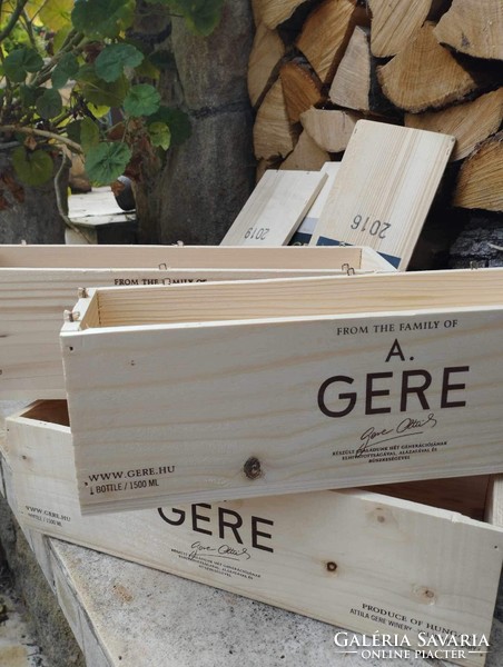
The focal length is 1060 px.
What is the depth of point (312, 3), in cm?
135.8
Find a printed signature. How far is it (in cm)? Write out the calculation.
Pixel: (394, 432)
Endpoints: (356, 450), (435, 419)
Apparent size = √((435 - 356)² + (450 - 419)²) = 85 px
True size ≈ 7.0 cm
Distance from the camera = focal length × true size / apparent size = 1060 × 7.0 / 85 = 87.3 cm
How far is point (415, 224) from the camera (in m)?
1.230
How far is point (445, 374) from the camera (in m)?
0.867
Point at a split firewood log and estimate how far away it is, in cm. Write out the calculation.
Pixel: (424, 75)
Endpoints: (377, 73), (474, 78)
Apparent size = √((474 - 377)² + (78 - 73)²) = 97 px
True size ≈ 11.1 cm
Distance from the camera = focal length × true size / apparent size = 1060 × 11.1 / 97 = 121.3 cm
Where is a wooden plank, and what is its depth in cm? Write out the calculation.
Pixel: (384, 189)
Endpoints: (352, 244), (420, 130)
Apparent size = √((420 - 352)² + (244 - 130)²) = 133 px
True size ≈ 16.0 cm
Distance from the camera = focal length × true size / apparent size = 1060 × 16.0 / 133 = 127.5 cm
